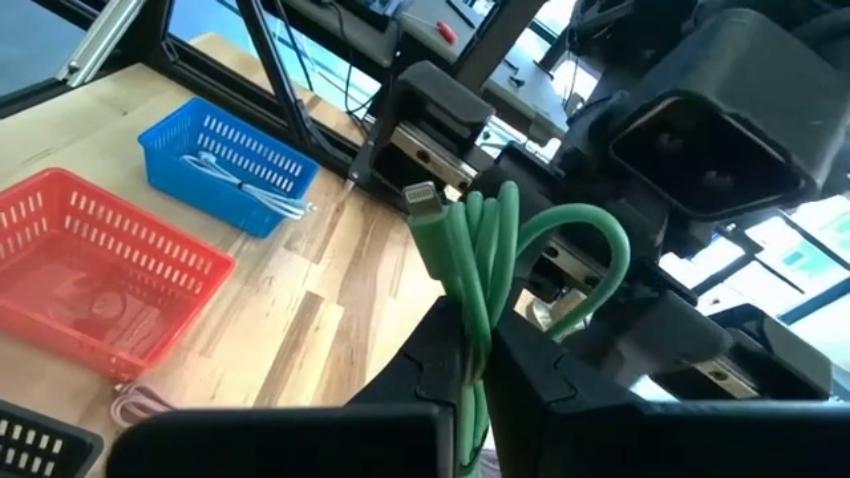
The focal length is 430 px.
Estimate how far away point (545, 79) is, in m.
1.185
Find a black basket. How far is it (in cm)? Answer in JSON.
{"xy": [48, 449], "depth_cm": 23.7}
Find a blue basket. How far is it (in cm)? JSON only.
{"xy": [199, 128], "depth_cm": 48.6}
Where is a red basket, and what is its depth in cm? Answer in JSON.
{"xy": [110, 278], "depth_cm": 35.2}
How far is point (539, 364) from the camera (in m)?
0.069
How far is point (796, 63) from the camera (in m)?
0.117
